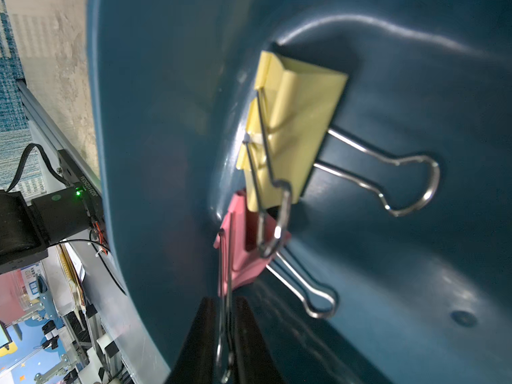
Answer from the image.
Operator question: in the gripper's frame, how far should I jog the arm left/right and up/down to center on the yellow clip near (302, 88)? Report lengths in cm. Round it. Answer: 2cm to the right and 8cm up
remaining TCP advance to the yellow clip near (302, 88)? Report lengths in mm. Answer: 10mm
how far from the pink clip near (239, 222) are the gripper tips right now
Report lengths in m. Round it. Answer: 0.04m
